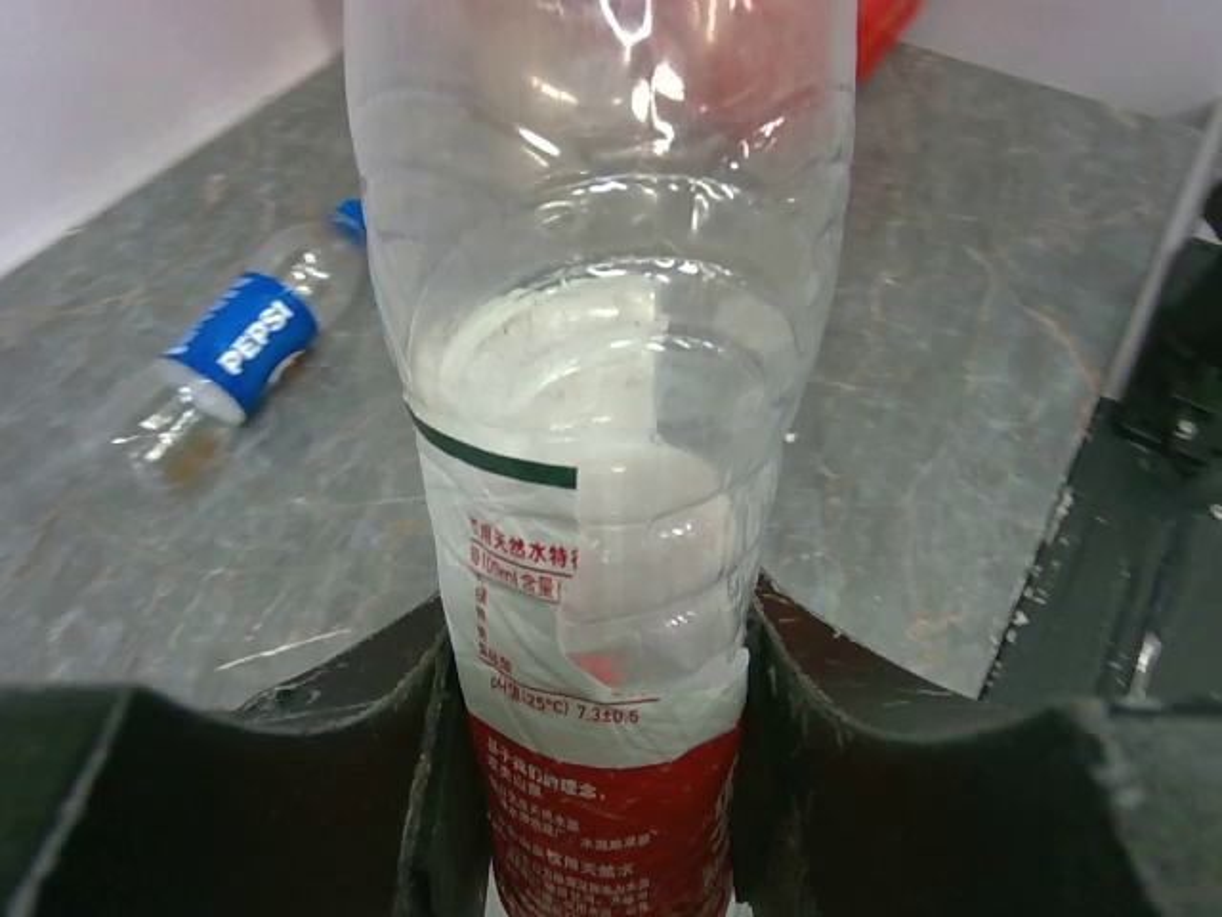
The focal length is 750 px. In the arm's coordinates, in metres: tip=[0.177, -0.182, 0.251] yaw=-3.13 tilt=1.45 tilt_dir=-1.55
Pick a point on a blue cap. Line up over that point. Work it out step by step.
Blue cap: at (350, 234)
Going straight down, the gripper lands at: (612, 559)
Offset right in the image ≈ -0.193 m
Offset up in the image ≈ 0.346 m
Image right, in the arm's axes = (cos(yaw), sin(yaw)) = (cos(-3.13), sin(-3.13)) = (-1.000, -0.012)
Image up, in the arm's axes = (-sin(yaw), cos(yaw)) = (0.012, -1.000)
Move = offset right × image right + offset up × image up = -0.193 × (-1.000, -0.012) + 0.346 × (0.012, -1.000) = (0.197, -0.344) m
Target = tip + move = (0.177, -0.182) + (0.197, -0.344) = (0.374, -0.526) m
Length of the move = √(0.197² + (-0.344)²) = 0.396 m
Lined up already (within 0.02 m)? 0.396 ≥ 0.02, so no
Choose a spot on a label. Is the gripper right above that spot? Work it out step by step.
Label: at (256, 329)
Going straight down, the gripper lands at: (612, 559)
Offset right in the image ≈ -0.223 m
Offset up in the image ≈ 0.244 m
Image right, in the arm's axes = (cos(yaw), sin(yaw)) = (cos(-3.13), sin(-3.13)) = (-1.000, -0.012)
Image up, in the arm's axes = (-sin(yaw), cos(yaw)) = (0.012, -1.000)
Move = offset right × image right + offset up × image up = -0.223 × (-1.000, -0.012) + 0.244 × (0.012, -1.000) = (0.226, -0.241) m
Target = tip + move = (0.177, -0.182) + (0.226, -0.241) = (0.403, -0.423) m
Length of the move = √(0.226² + (-0.241)²) = 0.330 m
Lined up (within 0.02 m)? 0.330 ≥ 0.02, so no
